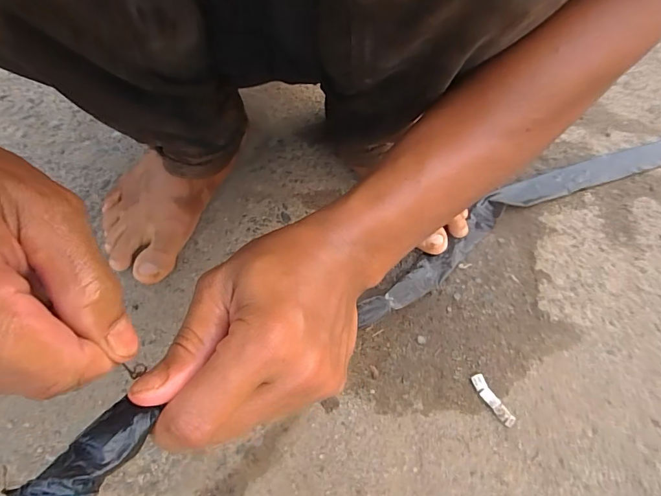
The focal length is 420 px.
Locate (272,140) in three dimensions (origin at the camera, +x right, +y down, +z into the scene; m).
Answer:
(-0.073, -0.135, 0.525)

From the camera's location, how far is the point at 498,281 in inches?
16.68

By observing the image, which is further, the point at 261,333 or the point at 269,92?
the point at 269,92

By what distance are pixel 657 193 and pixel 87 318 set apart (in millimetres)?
591

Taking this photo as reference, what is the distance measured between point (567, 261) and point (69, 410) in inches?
19.29

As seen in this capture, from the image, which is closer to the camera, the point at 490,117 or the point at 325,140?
the point at 490,117

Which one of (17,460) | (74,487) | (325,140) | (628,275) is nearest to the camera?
(74,487)

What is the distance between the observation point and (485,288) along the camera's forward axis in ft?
1.375

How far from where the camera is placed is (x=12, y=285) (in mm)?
130

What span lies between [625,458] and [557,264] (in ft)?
0.600

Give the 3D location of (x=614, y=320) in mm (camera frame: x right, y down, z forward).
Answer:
(276, 70, 404)

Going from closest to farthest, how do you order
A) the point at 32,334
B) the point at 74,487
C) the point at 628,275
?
the point at 32,334 → the point at 74,487 → the point at 628,275

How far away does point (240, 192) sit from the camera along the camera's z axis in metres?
0.480

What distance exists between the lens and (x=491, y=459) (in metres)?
0.338

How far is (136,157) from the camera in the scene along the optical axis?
19.72 inches

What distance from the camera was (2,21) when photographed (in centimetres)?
18.0

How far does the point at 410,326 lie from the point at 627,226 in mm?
283

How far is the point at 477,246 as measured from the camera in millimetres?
443

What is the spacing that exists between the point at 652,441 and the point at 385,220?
31.8 centimetres

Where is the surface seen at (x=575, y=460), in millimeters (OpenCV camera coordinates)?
(200, 173, 339)

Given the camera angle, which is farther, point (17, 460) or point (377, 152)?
point (377, 152)

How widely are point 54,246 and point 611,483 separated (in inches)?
16.32

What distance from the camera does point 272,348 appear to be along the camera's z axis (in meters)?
0.178
